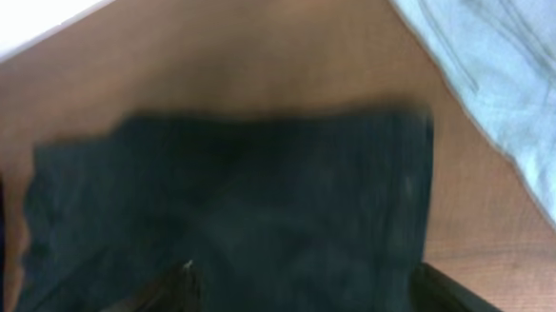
Question: From the fingertips, how far forward (along the gripper axis) is the black fabric at (280,200), in millimetres?
Answer: 192

Question: How much do the fingers need to go left or right to get in line with the black fabric at (280,200), in millimetres? Use signs: + is right.
Answer: -23

